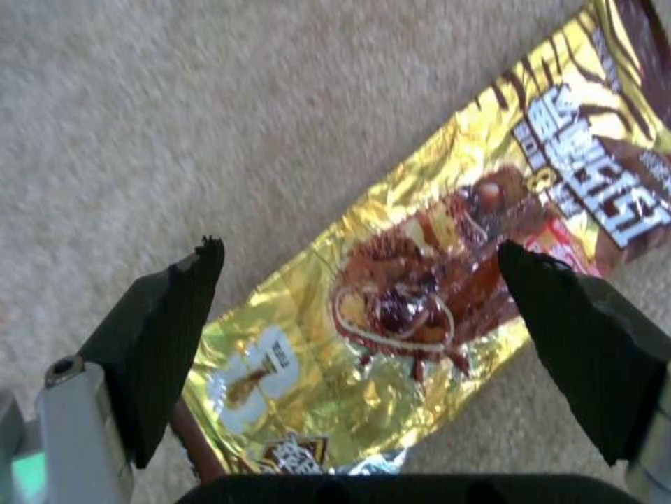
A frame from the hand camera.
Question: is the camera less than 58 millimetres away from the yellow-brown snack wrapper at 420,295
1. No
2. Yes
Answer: 1

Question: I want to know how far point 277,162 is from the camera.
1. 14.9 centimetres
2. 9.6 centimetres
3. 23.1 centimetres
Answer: 1

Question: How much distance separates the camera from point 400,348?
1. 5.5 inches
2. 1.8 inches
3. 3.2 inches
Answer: 1

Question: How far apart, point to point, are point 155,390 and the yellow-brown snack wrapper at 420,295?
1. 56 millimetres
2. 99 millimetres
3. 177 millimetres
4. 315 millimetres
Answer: 2

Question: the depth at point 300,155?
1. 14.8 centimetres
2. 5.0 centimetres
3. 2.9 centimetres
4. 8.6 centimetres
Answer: 1

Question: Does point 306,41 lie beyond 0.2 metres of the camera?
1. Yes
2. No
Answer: 2

